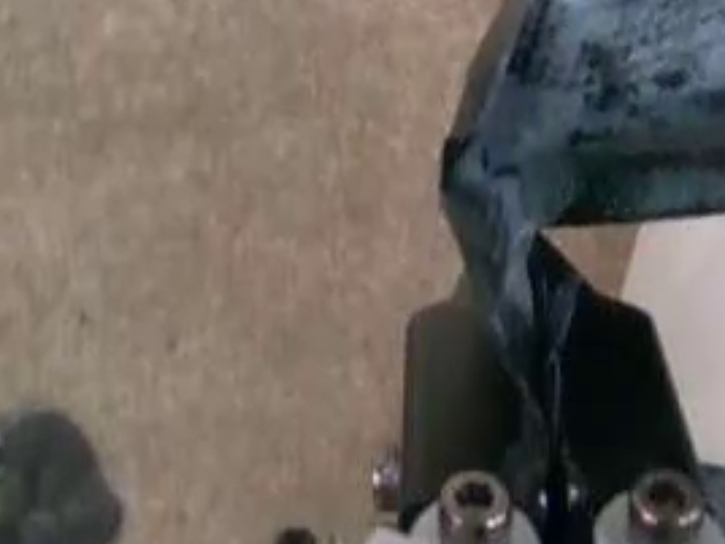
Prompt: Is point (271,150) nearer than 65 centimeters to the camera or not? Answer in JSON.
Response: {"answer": true}

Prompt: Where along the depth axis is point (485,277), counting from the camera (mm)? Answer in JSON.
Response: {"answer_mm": 116}

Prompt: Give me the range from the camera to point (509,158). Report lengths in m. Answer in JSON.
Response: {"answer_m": 0.113}

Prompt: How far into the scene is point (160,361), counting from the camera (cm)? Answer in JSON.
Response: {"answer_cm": 35.4}

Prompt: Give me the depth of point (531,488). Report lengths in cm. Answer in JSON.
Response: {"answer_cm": 9.9}

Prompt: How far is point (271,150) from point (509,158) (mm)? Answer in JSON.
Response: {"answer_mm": 293}

